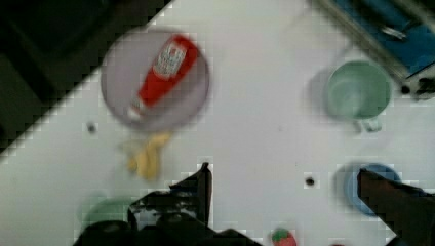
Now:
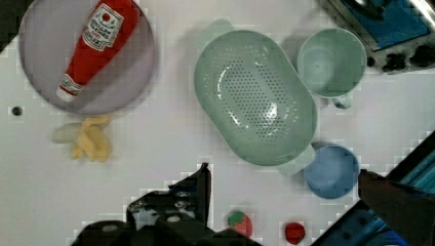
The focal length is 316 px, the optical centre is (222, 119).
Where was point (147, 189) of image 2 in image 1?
[107, 162]
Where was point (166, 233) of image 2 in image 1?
on the gripper
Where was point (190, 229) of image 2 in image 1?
on the gripper
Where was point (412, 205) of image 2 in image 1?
on the gripper
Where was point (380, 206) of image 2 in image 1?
on the gripper
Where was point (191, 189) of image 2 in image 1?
on the gripper
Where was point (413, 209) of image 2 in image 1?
on the gripper
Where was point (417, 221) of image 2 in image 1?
on the gripper
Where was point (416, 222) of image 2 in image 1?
on the gripper
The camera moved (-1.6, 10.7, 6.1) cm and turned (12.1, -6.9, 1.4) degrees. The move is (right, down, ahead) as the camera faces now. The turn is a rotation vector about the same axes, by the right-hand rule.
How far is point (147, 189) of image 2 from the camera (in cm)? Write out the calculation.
In image 1: (107, 162)
Lens distortion: small
With the camera's turn undone = (107, 162) rotated by (-12.1, 6.9, -1.4) degrees = (146, 233)
Shift in y = 233 - 189 = 44 px
Pixels from centre = 233 - 119 = 114 px
Depth = (focal length * move down - pixels from centre * move ahead) / shift = (316 * 10.7 - 114 * 6.1) / 44 = (3381.2 - 695.4) / 44 = 2685.8 / 44 = 61.0 cm
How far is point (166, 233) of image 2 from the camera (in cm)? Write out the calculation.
In image 1: it moves with the camera, so can't triangulate
Depth ~ 9.8 cm
